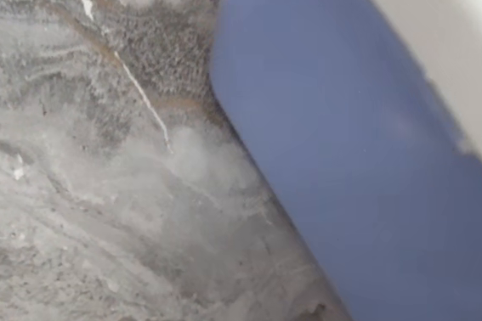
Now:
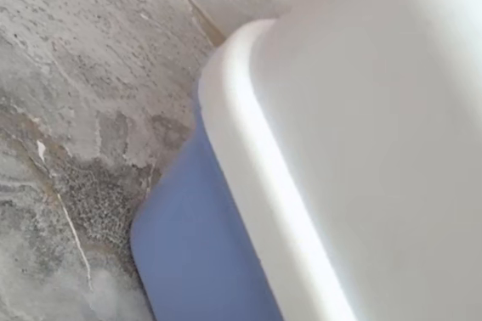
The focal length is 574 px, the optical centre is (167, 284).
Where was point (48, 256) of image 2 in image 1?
[112, 125]
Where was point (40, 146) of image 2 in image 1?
[86, 3]
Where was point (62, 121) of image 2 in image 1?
out of view
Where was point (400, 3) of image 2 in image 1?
out of view
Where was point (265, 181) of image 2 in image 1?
out of view
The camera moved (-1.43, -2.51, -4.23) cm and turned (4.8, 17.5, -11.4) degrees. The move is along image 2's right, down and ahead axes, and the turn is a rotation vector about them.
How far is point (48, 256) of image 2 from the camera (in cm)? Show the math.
Match in image 1: (112, 125)
Lens distortion: small, but non-square pixels can throw off triangulation
Depth ≈ 18.7 cm
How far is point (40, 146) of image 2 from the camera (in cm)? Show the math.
Match in image 1: (86, 3)
Lens distortion: small, but non-square pixels can throw off triangulation
Depth ≈ 20.1 cm
